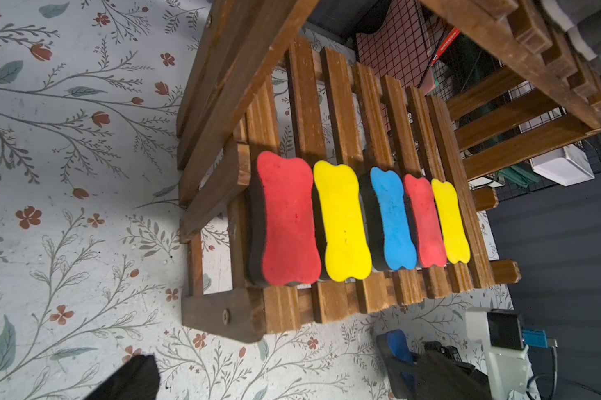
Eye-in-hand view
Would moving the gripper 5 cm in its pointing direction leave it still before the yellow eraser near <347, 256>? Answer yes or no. Yes
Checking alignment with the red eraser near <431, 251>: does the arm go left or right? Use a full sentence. To bring the tool in line with the red eraser near <431, 251>, nudge it right.
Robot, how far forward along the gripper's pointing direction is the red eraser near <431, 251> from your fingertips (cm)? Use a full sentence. The forward distance from the fingertips along the tool axis to the red eraser near <431, 251> is 11.0 cm.
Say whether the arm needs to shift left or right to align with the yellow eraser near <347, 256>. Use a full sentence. The yellow eraser near <347, 256> lies to the gripper's right.
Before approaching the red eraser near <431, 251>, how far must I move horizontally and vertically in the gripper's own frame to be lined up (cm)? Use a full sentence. To line the gripper up with the red eraser near <431, 251> in its own frame, it should move 11.3 cm to the right and 3.1 cm down.
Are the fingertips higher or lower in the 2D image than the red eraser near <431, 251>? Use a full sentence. The fingertips are lower in the 2D image.
